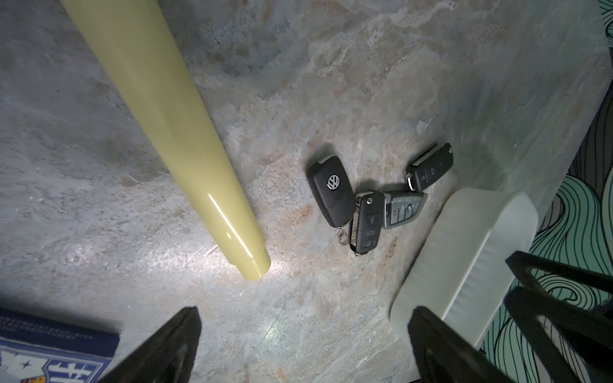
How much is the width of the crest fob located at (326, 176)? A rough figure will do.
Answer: About 3 centimeters.
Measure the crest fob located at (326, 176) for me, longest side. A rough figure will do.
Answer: around 6 centimeters
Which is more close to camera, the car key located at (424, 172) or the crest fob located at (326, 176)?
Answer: The crest fob, by the look of it.
